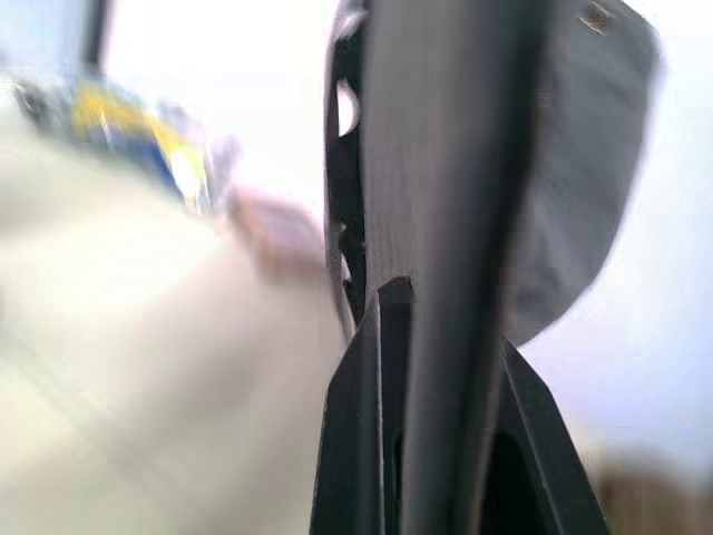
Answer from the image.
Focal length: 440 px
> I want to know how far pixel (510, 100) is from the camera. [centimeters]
9.0 centimetres
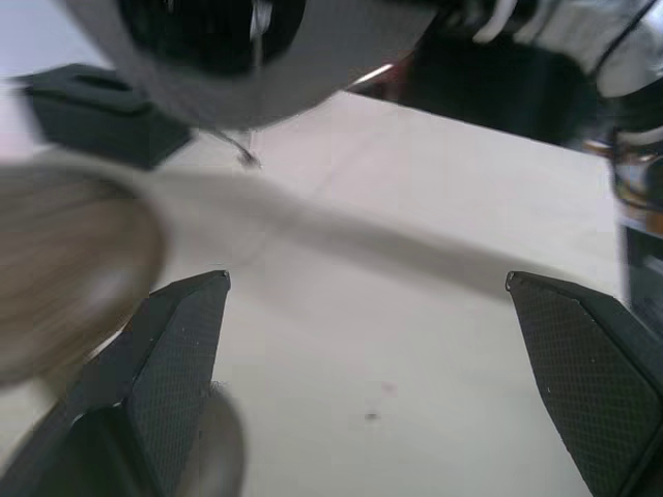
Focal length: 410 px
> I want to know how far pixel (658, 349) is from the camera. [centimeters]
6.4 centimetres
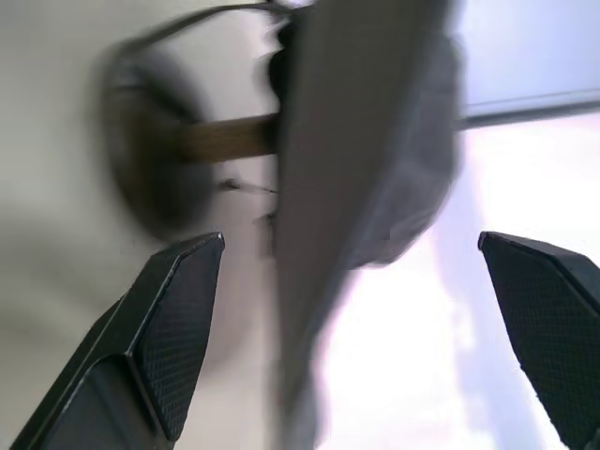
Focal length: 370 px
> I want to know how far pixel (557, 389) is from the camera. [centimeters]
7.1 centimetres
